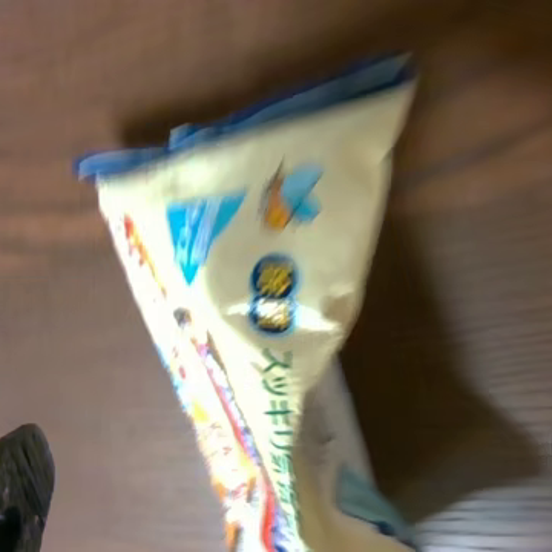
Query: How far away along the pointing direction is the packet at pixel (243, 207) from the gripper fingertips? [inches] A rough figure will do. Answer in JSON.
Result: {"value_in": 2}
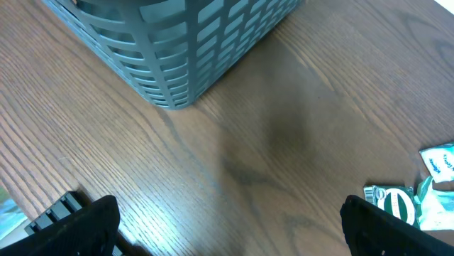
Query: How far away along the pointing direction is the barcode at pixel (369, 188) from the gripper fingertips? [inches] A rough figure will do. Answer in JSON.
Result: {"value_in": 8}
